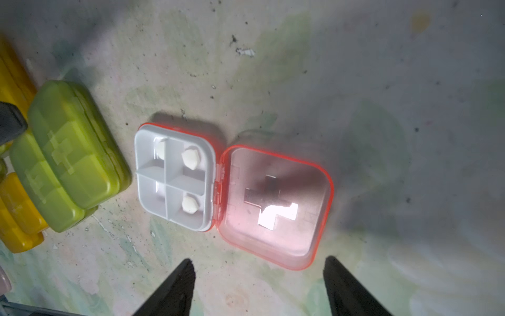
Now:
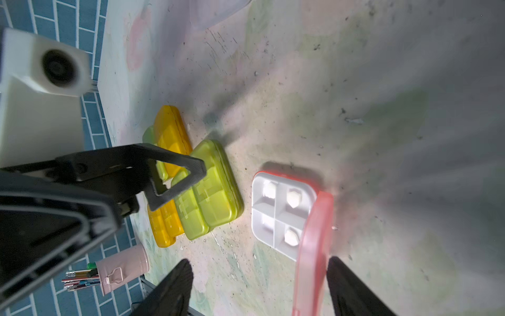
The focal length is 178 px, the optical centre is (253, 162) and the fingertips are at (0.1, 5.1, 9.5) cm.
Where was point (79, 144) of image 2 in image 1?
out of view
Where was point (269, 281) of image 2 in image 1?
[172, 257]
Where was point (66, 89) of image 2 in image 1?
out of view
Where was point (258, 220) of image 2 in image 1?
[149, 188]
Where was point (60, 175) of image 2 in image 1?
out of view
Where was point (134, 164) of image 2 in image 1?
out of view
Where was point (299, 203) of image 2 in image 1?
[198, 164]
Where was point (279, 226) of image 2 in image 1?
[173, 192]
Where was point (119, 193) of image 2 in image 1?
out of view
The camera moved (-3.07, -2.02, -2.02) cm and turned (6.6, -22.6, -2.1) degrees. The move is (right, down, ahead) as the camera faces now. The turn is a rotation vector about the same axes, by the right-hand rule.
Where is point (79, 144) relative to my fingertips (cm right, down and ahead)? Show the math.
Same point in image 1: out of view, so can't triangulate
Depth ≈ 12.9 cm
Right of the camera = (x − centre x) × depth / focal length = (79 − 253) × 12.9 / 178 = -12.6 cm
Down from the camera = (y − centre y) × depth / focal length = (144 − 162) × 12.9 / 178 = -1.3 cm
From the fingertips = (right, down, depth) − fingertips = (-12.6, -1.3, 12.9) − (0.1, 5.1, 9.5) = (-12.7, -6.4, 3.4) cm
If I closed now, would that point be between the fingertips? no
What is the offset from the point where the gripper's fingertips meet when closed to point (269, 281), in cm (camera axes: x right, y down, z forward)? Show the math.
Same point in image 1: (172, 257)
Lens distortion: small
Without the rotation = (172, 257) rotated by (-6.6, 22.6, 2.1) degrees = (241, 272)
Parallax in x = 241 − 269 = -28 px
Pixels from centre = 241 − 253 = -12 px
Depth = (focal length × move right − pixels from centre × move ahead) / parallax = (178 × (-3.07) − (-12) × (-2.02)) / (-28) = (-546.46 − 24.24) / (-28) = -570.7 / (-28) = 20.4 cm
Right of the camera ≈ 1.7 cm
Down from the camera ≈ 12.7 cm
From the fingertips = (right, down, depth) − fingertips = (1.7, 12.7, 20.4) − (0.1, 5.1, 9.5) = (1.6, 7.6, 10.9) cm
If I closed now, would that point be between the fingertips? no
